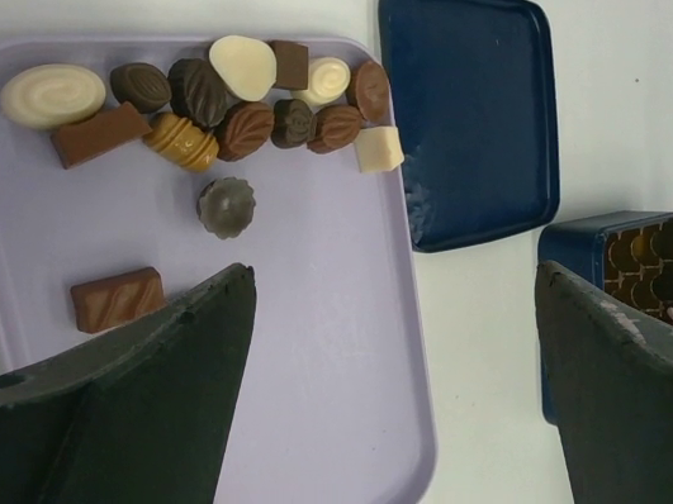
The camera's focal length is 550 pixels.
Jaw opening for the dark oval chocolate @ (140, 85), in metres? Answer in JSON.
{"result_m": 0.022}

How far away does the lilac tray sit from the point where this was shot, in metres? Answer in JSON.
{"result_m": 0.329}

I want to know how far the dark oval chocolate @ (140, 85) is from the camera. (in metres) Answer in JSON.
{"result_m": 0.239}

